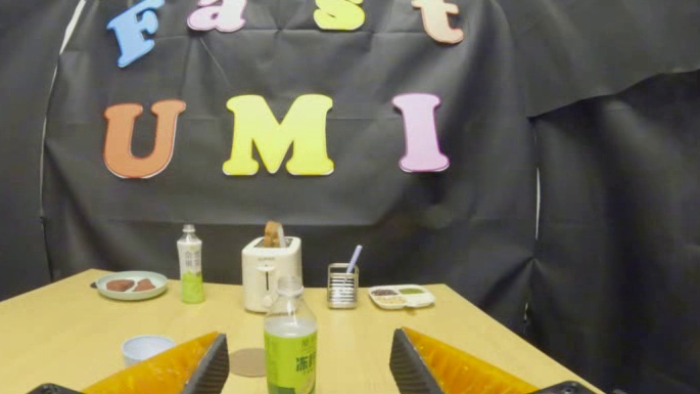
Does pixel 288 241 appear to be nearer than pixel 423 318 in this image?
No

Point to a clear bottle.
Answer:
(289, 354)

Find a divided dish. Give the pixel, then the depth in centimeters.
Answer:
[403,296], 78.0 centimeters

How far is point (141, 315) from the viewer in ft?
1.816

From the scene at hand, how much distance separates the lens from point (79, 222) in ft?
2.745

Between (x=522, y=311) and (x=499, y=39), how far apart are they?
1.190m

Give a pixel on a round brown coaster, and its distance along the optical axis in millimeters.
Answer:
[248, 363], 425 millimeters

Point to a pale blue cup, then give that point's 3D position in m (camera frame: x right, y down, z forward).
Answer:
(147, 348), at (-0.252, 0.224, 0.318)

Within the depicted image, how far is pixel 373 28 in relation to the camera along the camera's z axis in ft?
3.430

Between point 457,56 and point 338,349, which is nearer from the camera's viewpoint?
point 338,349

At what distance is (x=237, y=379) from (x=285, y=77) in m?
0.976

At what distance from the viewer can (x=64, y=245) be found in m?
0.810

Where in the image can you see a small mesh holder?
(341, 285)

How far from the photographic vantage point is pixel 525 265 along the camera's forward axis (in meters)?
1.031

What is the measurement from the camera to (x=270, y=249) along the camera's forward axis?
702 mm

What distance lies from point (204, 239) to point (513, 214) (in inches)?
39.89

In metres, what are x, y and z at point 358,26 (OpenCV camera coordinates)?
(0.047, -0.702, 1.035)

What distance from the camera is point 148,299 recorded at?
0.663m

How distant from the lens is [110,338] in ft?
1.355

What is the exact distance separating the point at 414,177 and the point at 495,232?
357 mm

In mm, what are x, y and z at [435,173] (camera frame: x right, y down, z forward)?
(275, -86, 1026)

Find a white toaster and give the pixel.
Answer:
[272, 272]

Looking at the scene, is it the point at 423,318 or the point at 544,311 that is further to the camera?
the point at 544,311
